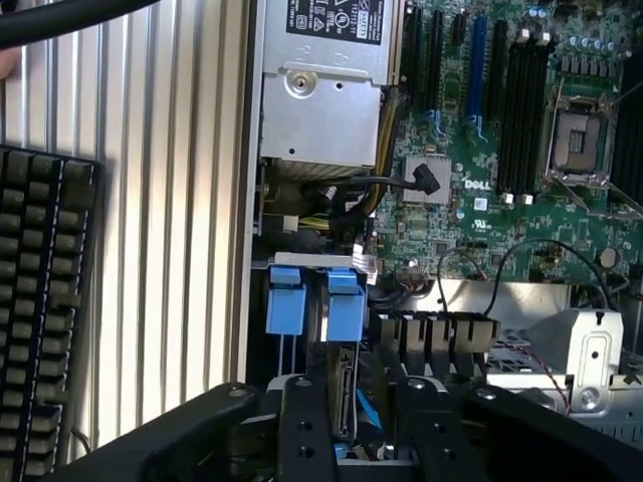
farther from lens, the keyboard seen at (41,301) or the disk seen at (348,397) = the keyboard
front-most of the spot at (435,354), the spot at (252,156) = the spot at (252,156)
d(the disk seen at (348,397), the spot at (252,156)) = 15.4 cm
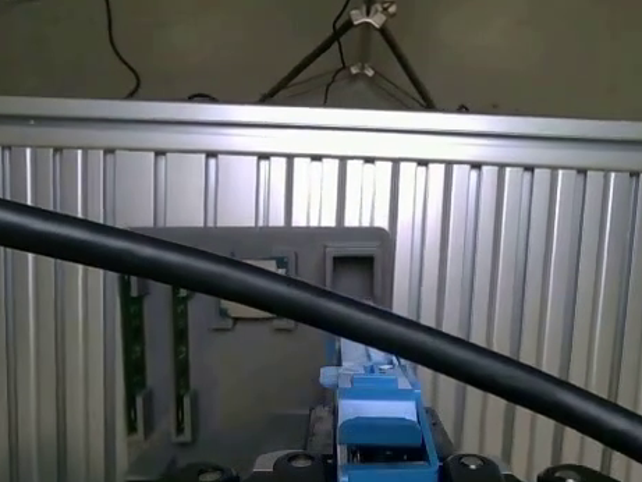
farther from lens, the spot at (291,431) or the spot at (566,50) = the spot at (566,50)
front-most of the spot at (63,479), the spot at (478,6) = the spot at (63,479)
d(the spot at (291,431), the spot at (478,6)) = 119.5 cm
